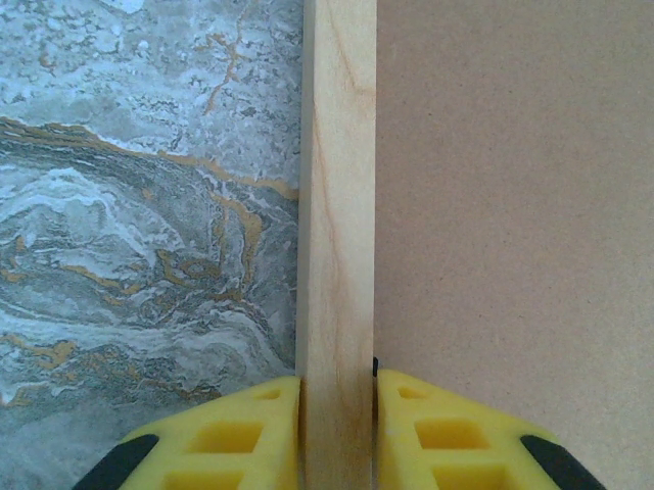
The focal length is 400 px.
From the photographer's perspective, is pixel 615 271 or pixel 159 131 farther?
pixel 615 271

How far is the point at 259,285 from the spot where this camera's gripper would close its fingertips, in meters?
0.032

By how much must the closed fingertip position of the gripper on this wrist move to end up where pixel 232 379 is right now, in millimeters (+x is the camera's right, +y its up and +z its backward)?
(-25, 3, -3)

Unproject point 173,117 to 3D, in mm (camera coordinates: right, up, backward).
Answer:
(-38, 30, -95)

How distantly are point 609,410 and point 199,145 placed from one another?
0.142 m

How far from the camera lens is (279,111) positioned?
102 mm

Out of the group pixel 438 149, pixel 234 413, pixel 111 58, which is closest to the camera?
pixel 234 413

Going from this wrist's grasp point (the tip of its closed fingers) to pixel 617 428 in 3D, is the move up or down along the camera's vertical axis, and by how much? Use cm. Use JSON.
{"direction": "down", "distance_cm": 2.2}

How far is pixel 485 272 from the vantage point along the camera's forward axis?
0.114 m

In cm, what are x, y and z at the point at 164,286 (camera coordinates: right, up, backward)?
(-3.9, -0.9, -9.2)

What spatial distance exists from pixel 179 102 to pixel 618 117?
13.3 centimetres

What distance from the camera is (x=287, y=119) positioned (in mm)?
103

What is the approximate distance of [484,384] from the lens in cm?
11.2

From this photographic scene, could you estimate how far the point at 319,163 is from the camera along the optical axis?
8.7 cm

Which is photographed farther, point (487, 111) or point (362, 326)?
point (487, 111)

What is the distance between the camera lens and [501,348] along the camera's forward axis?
0.374 feet

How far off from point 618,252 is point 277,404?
0.116 metres

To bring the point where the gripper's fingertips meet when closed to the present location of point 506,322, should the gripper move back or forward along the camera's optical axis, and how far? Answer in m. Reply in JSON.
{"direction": "forward", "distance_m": 0.022}

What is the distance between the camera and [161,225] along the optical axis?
0.305 feet

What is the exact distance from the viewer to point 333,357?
0.283 ft

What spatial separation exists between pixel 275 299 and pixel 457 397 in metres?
0.047

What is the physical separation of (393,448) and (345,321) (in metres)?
0.031

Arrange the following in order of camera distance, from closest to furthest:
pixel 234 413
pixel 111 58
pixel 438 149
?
pixel 234 413 < pixel 111 58 < pixel 438 149

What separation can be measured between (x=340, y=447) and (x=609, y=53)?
14.3 centimetres

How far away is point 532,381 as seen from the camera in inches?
4.57

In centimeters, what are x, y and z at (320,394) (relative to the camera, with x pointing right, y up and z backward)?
(-0.2, -3.2, -8.5)

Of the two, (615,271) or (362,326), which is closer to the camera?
(362,326)
